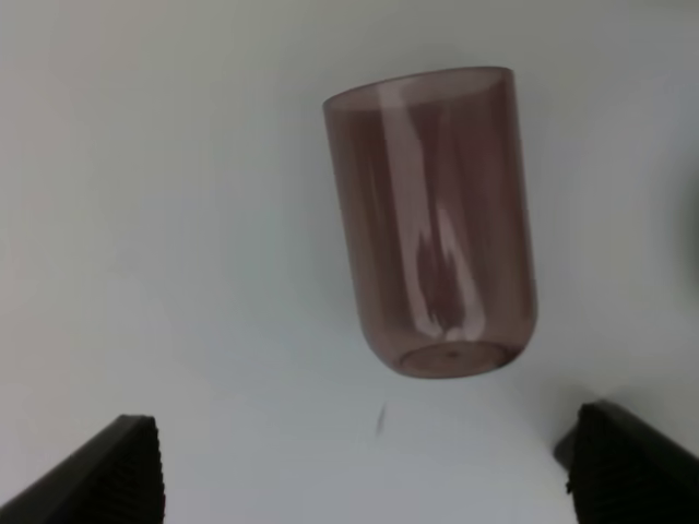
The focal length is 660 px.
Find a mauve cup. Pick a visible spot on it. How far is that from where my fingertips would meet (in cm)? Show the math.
Where the fingertips would meet: pixel (373, 427), depth ≈ 12.4 cm
Mauve cup: pixel (426, 144), depth ≈ 22.1 cm
Ahead = object depth - fingertip depth = 22.1 - 12.4 = 9.7 cm
Right of the fingertips ≈ 2.0 cm
Down from the fingertips ≈ -7.1 cm
Distance = √(ahead² + right² + down²) = √(9.7² + 2.0² + (-7.1)²) = 12.2 cm
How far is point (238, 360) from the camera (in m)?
0.288
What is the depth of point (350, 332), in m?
0.288
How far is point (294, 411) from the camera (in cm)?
28.9
